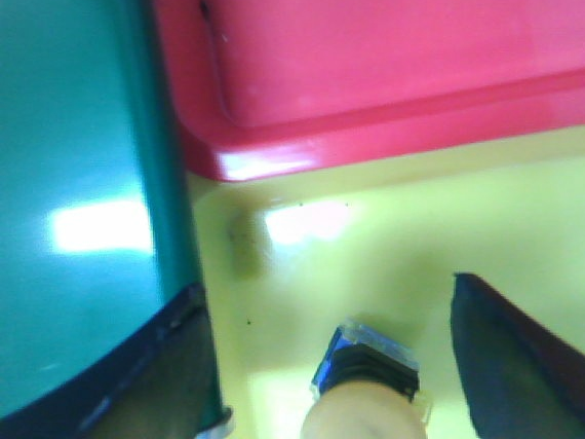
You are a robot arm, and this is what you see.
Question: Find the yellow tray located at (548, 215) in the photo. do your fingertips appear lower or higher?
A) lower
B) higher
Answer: A

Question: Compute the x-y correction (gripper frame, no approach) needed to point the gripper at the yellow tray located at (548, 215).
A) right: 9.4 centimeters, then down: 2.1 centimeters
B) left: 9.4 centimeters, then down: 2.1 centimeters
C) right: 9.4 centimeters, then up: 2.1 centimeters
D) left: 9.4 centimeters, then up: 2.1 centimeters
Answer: A

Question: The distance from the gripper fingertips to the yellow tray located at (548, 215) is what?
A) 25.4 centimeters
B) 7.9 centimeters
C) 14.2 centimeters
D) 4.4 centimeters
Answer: C

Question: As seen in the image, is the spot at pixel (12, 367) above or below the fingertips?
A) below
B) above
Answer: A

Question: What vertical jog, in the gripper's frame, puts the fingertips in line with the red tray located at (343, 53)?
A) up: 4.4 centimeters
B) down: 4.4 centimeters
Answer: A

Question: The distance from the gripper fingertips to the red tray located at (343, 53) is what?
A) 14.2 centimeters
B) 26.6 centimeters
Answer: A

